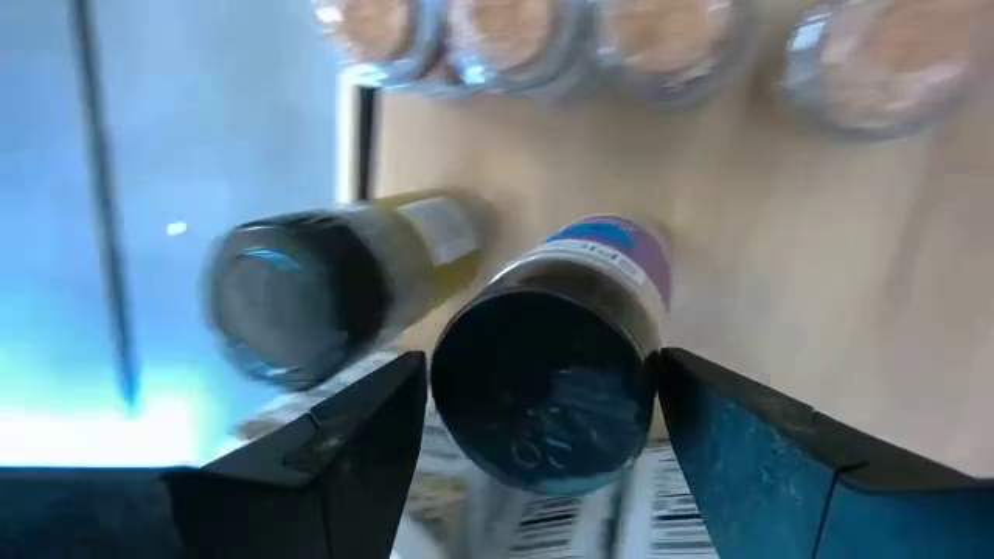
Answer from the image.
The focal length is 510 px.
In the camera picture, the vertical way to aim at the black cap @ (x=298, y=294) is up.
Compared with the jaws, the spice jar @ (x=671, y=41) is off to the right.
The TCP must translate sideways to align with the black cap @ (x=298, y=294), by 56 mm to the left.
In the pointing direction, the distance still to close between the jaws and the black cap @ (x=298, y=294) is 11 mm.
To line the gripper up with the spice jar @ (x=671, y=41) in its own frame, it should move 30 mm to the right and 69 mm up.
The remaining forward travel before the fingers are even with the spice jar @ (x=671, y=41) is 32 mm.
